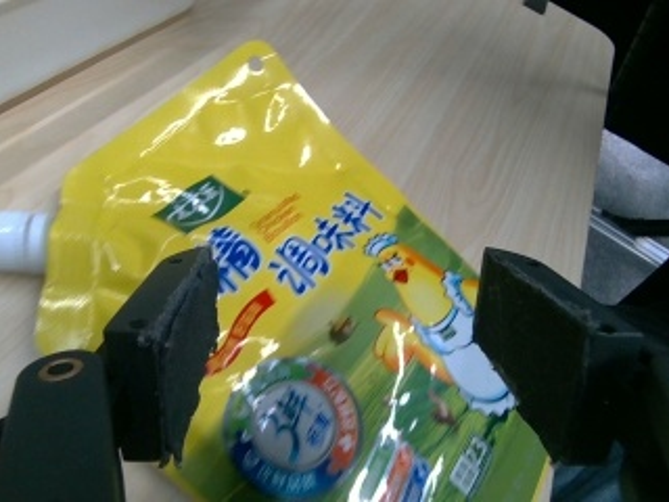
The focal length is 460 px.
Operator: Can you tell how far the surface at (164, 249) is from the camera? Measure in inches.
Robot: 6.2 in
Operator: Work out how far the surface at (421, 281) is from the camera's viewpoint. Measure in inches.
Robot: 7.1 in
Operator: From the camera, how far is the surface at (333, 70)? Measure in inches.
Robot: 10.9 in
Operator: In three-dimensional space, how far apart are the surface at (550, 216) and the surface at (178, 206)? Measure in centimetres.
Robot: 20.7 cm
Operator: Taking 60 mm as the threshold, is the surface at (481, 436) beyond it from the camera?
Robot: yes
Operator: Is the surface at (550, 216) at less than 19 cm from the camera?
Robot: no
